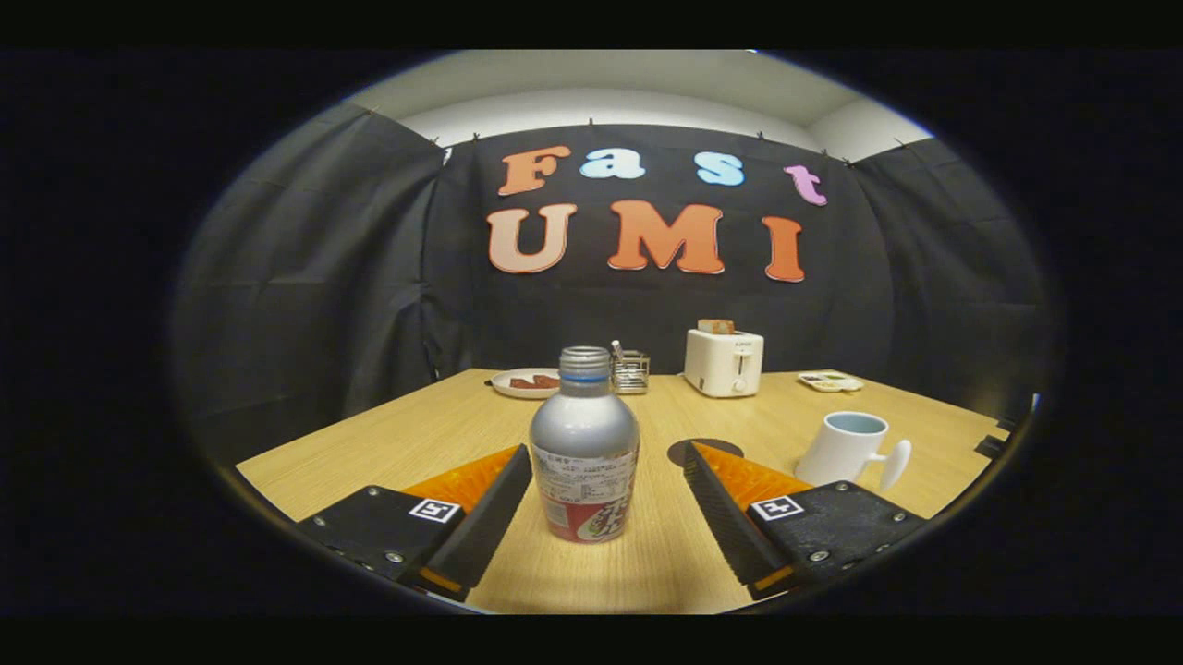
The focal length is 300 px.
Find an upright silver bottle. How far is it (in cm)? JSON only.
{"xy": [585, 444], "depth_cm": 16.9}
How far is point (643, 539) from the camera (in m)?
0.20
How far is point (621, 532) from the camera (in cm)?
21.0
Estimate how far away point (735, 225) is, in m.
0.85
